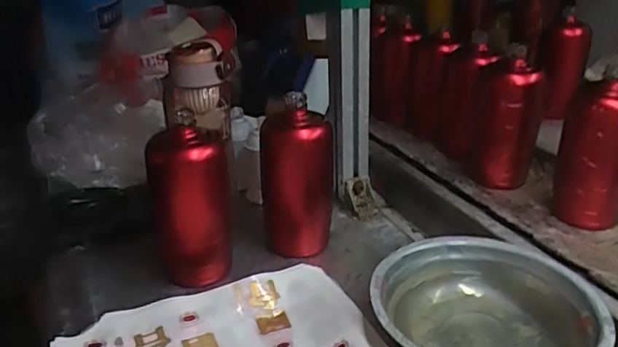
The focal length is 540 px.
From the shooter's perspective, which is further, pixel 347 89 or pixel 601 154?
pixel 347 89

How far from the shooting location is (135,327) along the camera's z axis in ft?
1.669

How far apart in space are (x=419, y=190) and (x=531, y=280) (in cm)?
25.8

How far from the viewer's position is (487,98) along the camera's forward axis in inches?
30.06

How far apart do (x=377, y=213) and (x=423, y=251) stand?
0.179 metres

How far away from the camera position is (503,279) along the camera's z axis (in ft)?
1.781

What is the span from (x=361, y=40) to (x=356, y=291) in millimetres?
307

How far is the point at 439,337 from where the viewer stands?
0.508m

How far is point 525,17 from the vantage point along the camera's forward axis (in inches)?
55.58

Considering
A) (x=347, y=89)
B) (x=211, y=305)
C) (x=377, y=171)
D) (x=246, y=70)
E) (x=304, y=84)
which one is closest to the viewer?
(x=211, y=305)

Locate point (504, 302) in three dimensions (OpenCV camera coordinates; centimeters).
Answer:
(19.3, 12.8, 53.5)

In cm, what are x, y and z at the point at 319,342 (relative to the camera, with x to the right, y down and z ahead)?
(1.0, 15.5, 49.8)

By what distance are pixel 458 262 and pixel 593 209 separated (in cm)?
19.3

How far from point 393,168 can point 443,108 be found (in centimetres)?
16.3

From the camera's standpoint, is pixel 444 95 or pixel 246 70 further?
pixel 246 70

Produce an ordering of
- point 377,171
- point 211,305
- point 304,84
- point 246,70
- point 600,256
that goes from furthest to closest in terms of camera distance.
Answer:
point 246,70 → point 304,84 → point 377,171 → point 600,256 → point 211,305

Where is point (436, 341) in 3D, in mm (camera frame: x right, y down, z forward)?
(118, 156, 503)

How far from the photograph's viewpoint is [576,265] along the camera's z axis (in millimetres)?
575

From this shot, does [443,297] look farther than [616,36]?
No

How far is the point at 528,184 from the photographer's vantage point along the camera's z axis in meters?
0.754

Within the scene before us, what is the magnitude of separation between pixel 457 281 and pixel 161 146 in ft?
1.106

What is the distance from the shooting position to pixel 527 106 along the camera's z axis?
0.691m

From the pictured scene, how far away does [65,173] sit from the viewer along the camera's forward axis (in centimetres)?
82.6
